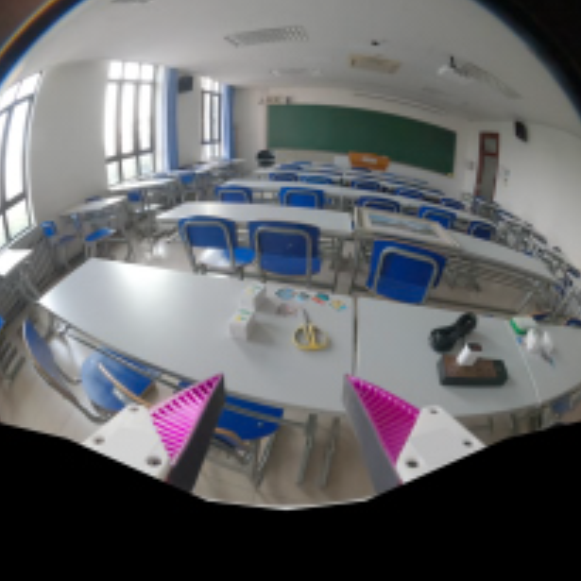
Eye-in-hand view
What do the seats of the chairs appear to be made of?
Plastic, by appearance
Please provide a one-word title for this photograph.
Classroom
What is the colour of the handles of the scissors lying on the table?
Yellow
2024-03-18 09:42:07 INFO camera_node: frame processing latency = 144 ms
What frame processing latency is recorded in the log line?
The recorded frame processing latency is 144 ms.
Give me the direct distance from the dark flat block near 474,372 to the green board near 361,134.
Estimated: 6.96 m.
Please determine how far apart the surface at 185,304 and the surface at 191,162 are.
Around 5.20 m.
